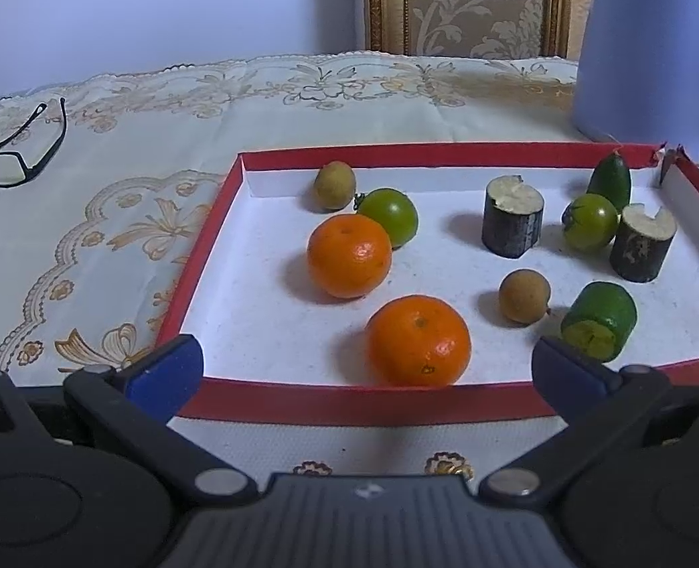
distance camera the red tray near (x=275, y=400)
Around 190 millimetres.
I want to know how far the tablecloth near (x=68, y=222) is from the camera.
Around 330 millimetres.
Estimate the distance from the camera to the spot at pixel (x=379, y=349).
Around 200 millimetres.
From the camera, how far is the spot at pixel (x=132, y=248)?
Around 302 millimetres.
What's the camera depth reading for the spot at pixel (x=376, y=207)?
Around 268 millimetres.
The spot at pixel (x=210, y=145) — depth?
Around 409 millimetres.
